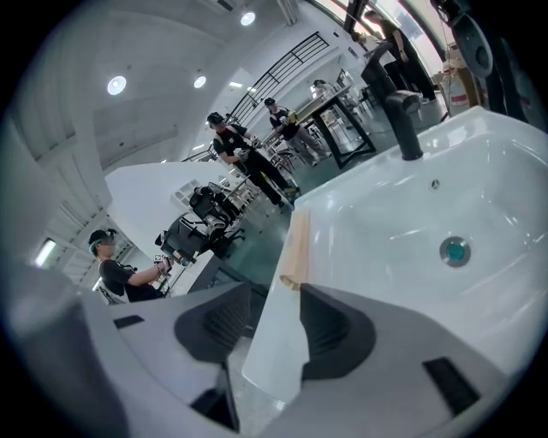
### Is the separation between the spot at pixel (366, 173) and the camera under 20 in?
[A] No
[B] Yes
[B]

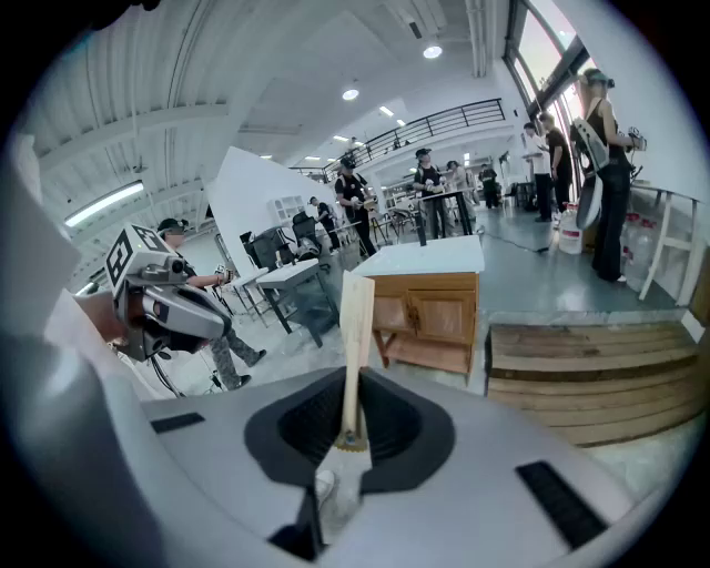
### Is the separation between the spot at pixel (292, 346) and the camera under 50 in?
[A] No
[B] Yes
[A]

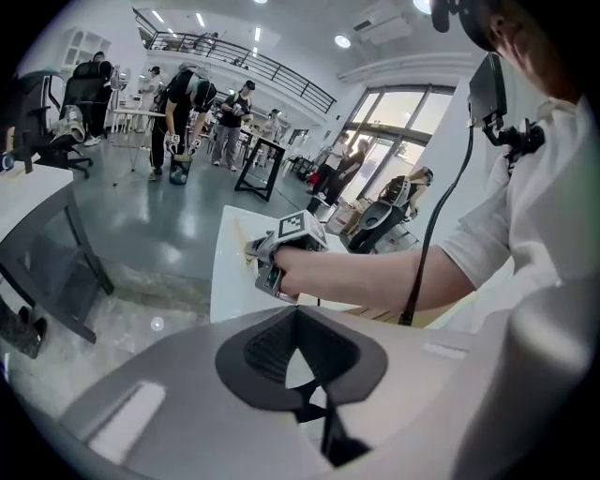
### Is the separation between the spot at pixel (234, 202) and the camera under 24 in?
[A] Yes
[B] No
[B]

